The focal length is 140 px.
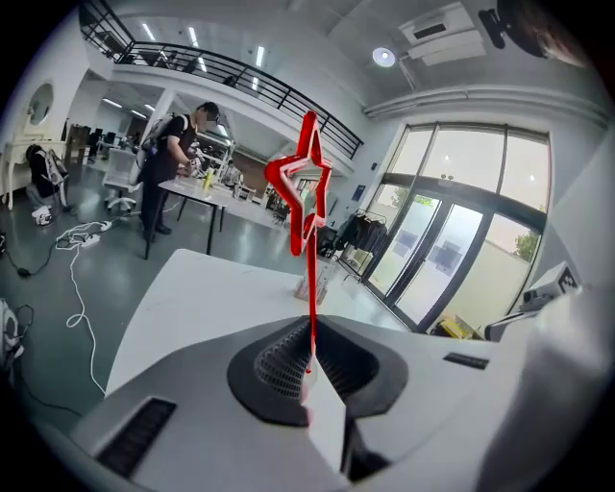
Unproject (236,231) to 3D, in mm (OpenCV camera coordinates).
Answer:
(-1449, -276, 2730)

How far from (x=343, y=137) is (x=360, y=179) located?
1.414m

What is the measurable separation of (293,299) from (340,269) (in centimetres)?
303.1

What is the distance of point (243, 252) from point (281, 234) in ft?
6.224

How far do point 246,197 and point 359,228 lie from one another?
5140 mm

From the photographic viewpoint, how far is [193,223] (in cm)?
207.1

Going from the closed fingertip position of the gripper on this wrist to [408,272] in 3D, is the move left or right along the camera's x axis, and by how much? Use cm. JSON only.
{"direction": "right", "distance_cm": 185.9}

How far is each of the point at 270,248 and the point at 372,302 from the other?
2.218m

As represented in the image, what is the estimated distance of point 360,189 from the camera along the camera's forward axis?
11.762 ft

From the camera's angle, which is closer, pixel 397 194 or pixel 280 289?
pixel 280 289

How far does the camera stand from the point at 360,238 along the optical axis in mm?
2963

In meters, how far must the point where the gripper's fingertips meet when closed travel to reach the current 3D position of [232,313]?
0.288

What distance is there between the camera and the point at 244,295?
0.373 metres

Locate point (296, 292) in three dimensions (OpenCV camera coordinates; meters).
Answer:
(-0.043, 0.161, 0.474)

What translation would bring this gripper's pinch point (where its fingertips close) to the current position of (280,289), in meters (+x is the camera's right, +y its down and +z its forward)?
(-0.106, 0.098, 0.362)

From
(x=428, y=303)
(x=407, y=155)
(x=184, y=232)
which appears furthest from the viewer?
(x=407, y=155)

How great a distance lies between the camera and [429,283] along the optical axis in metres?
2.079

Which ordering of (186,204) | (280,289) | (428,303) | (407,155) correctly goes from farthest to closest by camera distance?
(407,155)
(186,204)
(428,303)
(280,289)

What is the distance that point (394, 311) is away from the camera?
2.411 m

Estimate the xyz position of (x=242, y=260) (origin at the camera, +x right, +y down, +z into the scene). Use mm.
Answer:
(-930, 225, 1918)

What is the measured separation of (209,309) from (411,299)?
3.005 m

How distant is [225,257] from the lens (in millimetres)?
1775

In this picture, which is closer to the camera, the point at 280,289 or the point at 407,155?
the point at 280,289

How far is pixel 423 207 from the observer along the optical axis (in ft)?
7.970

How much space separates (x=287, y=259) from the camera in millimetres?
2720

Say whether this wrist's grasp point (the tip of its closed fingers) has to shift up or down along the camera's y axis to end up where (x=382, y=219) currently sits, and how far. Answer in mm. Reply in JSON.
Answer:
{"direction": "up", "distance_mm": 585}

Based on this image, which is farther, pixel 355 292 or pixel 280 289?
pixel 355 292
